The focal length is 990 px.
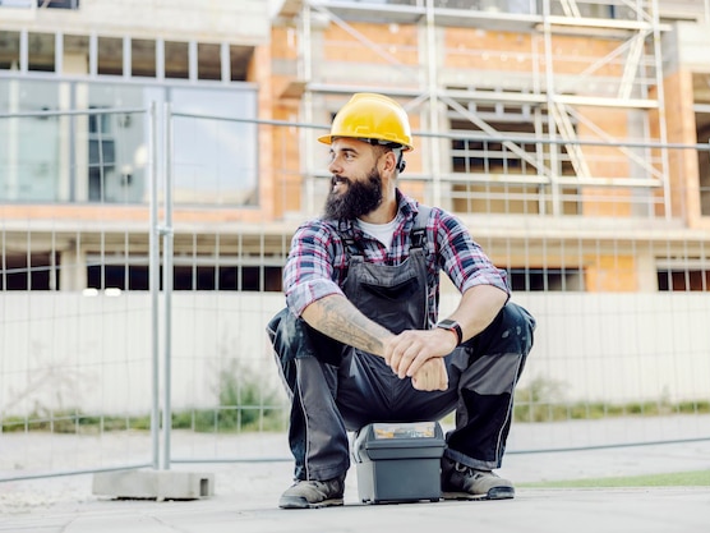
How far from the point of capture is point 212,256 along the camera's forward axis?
20.2ft

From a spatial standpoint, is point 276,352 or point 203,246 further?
point 203,246

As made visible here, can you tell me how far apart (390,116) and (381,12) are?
18387 mm

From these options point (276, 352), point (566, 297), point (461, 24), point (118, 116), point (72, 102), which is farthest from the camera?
point (461, 24)

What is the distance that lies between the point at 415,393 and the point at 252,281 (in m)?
3.06

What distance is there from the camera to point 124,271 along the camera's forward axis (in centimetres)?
595

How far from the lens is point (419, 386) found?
2949 millimetres

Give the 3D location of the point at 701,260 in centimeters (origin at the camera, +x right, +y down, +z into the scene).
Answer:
(258, -5, 736)

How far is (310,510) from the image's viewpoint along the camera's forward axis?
292cm

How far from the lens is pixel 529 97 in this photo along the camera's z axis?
2171 centimetres

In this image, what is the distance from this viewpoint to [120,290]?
621 centimetres

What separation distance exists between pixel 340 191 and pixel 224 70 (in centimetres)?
1656

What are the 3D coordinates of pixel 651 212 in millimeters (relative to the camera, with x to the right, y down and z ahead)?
(4674, -844, 15570)

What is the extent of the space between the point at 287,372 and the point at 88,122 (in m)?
15.0

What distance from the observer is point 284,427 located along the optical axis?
6.06m

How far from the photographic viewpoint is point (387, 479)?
3122 millimetres

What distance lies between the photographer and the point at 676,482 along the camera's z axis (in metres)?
4.40

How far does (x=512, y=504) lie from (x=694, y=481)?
2001 mm

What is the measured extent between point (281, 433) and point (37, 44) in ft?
49.9

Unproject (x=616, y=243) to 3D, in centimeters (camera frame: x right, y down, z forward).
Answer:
(190, -17, 720)

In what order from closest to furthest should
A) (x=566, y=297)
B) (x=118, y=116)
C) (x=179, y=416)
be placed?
(x=179, y=416), (x=566, y=297), (x=118, y=116)

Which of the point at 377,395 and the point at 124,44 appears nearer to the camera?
the point at 377,395

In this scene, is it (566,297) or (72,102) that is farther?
(72,102)
